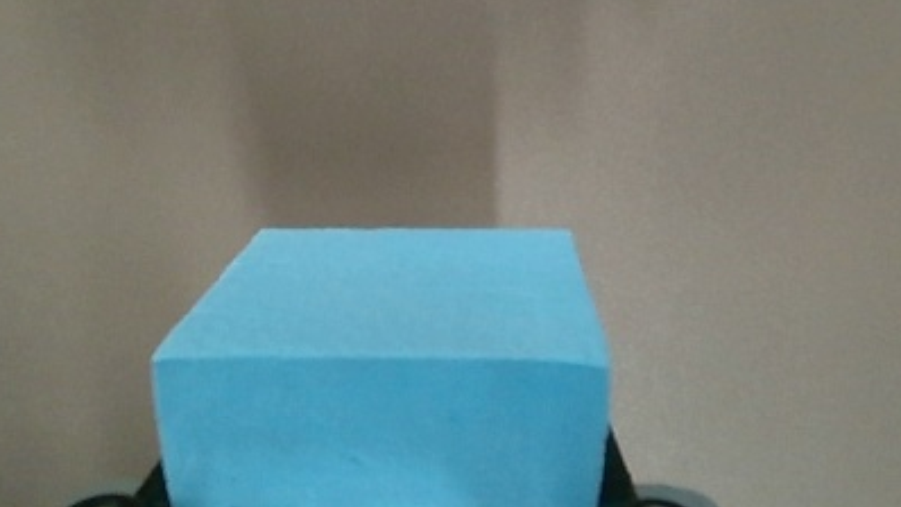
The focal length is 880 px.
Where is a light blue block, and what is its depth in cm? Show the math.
Pixel: (383, 399)
Opposite edges: (164, 450), (603, 450)
Apparent size = 603 - 164 = 439 px
Real size ≈ 5.8 cm
Depth = focal length × real size / apparent size = 880 × 5.8 / 439 = 11.6 cm
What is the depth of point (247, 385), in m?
0.11
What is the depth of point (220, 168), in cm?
24.1
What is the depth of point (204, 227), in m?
0.24
